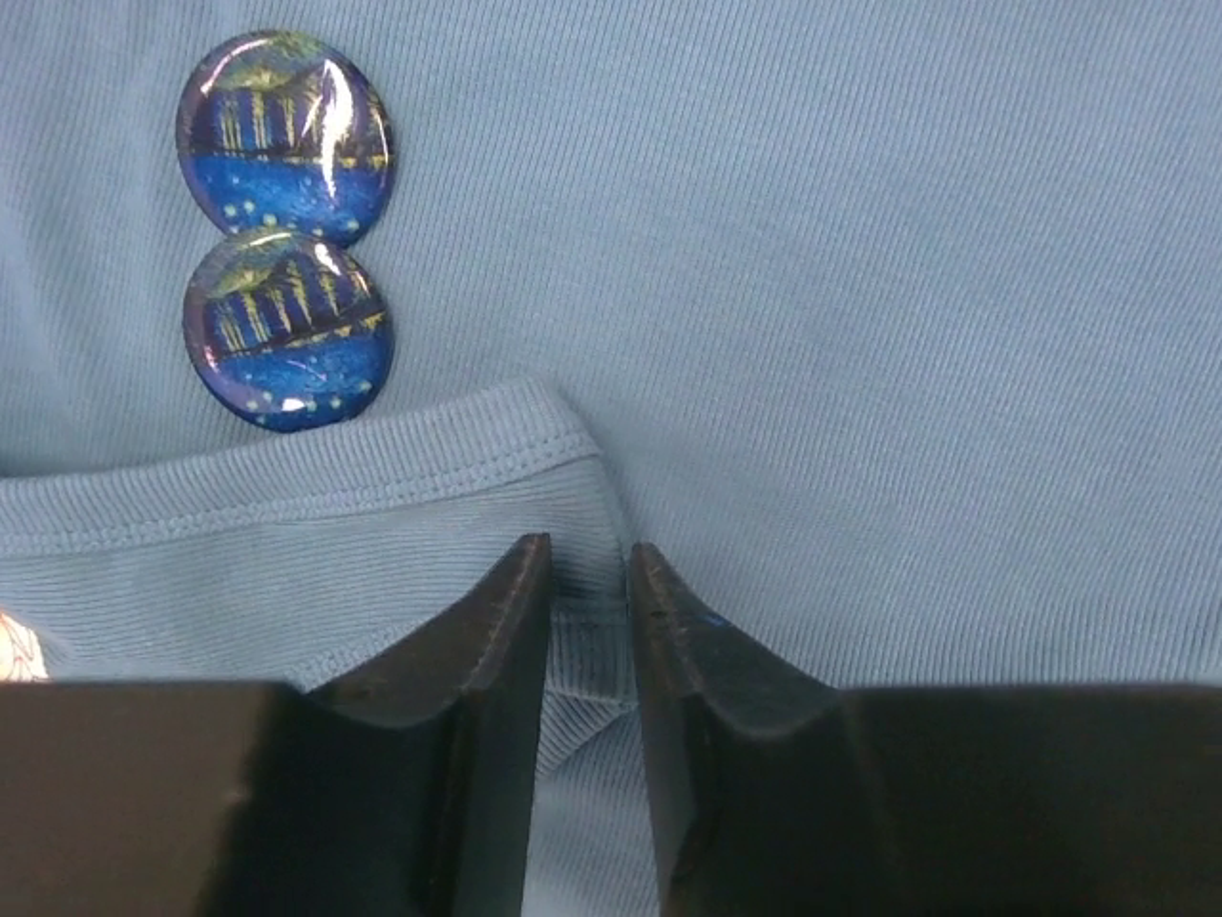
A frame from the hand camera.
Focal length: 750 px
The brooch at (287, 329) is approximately 0.044 m in width.
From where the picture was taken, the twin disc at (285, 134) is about 0.152 m away.
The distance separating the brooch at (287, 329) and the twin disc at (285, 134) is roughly 0.039 m.
